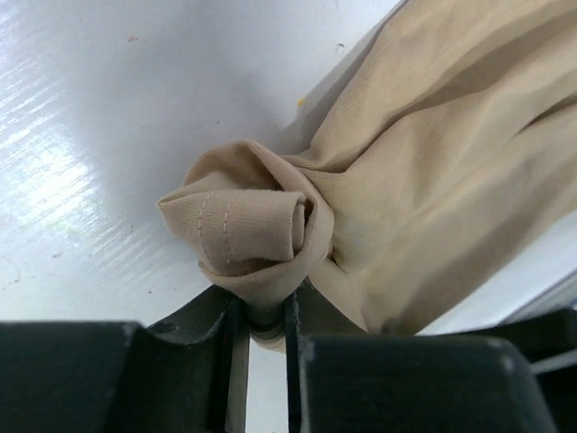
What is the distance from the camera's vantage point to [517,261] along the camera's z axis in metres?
0.278

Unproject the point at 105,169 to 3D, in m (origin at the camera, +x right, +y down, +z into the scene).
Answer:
(-0.058, -0.015, 0.113)

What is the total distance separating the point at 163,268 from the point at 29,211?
51 mm

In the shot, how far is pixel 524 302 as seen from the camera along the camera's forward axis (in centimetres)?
34.1

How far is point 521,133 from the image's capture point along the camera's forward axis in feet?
0.573

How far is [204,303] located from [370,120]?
89 mm

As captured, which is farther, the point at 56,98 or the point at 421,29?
the point at 421,29

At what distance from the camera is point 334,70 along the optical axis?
0.124 m

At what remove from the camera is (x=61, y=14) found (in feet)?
0.285

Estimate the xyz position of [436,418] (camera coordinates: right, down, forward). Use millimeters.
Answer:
(12, 16, 29)

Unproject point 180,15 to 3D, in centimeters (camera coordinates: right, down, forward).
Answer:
(-2.9, -5.4, 9.7)

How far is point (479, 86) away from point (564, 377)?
13.9cm

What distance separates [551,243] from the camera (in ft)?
0.932

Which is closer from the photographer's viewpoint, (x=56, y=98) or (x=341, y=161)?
(x=56, y=98)

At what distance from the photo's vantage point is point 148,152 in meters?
0.115

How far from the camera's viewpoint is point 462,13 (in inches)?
4.95

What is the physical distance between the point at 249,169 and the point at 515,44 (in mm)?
116

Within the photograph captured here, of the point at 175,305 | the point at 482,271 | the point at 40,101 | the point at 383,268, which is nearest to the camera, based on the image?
the point at 40,101

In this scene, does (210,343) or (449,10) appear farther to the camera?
(449,10)

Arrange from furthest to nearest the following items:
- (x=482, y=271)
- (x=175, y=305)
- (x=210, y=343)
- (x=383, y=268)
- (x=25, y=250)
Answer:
1. (x=482, y=271)
2. (x=383, y=268)
3. (x=175, y=305)
4. (x=25, y=250)
5. (x=210, y=343)

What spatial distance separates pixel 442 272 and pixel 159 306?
172 millimetres

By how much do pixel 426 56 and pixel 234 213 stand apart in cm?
9.2

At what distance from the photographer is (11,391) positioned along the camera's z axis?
30mm
